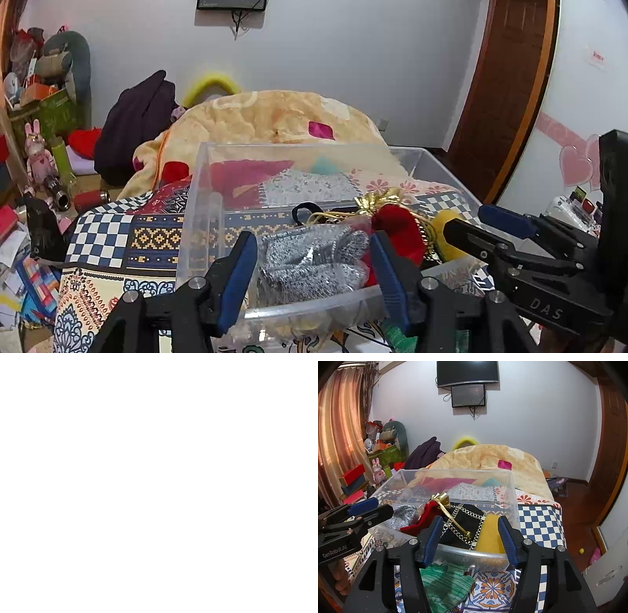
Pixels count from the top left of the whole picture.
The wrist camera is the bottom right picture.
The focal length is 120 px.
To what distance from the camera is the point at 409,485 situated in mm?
277

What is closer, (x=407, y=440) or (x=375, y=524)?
(x=375, y=524)

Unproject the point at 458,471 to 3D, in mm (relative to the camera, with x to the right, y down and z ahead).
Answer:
(-22, -36, 232)

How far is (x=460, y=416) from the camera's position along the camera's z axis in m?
1.281

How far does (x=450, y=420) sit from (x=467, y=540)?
4.980 ft

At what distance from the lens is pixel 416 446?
5.154 feet

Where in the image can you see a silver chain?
(473, 544)

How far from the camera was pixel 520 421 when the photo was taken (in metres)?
1.193

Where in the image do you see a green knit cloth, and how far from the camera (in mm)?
(444, 584), 104 mm

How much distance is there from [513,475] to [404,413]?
1.702 metres

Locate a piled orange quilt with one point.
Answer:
[492, 458]

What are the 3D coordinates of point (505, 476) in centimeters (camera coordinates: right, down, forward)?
(6.7, -2.5, 21.5)

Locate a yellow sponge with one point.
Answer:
(489, 535)

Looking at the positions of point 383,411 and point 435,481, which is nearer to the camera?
point 435,481

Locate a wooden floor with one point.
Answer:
(577, 508)

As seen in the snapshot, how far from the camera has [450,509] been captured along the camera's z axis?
199 millimetres

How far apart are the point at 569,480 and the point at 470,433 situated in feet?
5.640

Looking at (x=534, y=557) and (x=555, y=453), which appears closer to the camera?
(x=534, y=557)

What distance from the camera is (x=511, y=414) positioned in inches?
45.91

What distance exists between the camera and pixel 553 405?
0.943 m

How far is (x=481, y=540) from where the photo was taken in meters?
0.133

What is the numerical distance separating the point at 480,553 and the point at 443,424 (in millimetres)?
1594

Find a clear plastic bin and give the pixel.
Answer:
[512,497]
